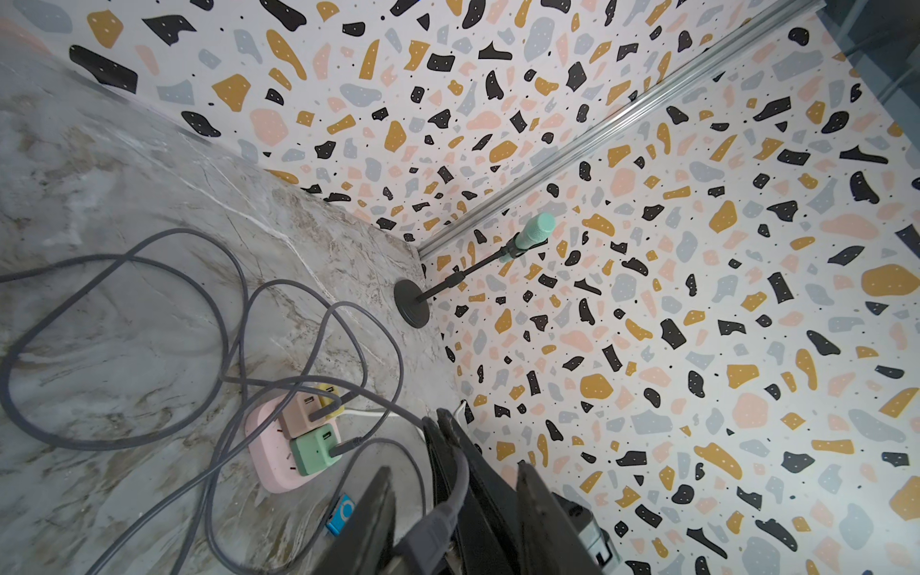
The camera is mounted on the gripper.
**Left or right of the gripper: the pink socket block?**
left

**does the gripper need to shift left to line up with the green charger
Yes or no?**
yes

**How far forward, along the gripper's axis, is the green charger from the tips of the jaws? Give it in cm.**
18.1 centimetres

**Along the line the hand is pointing, how far ahead of the fingertips does the pink socket block lie? Give it in cm.**
17.9 centimetres

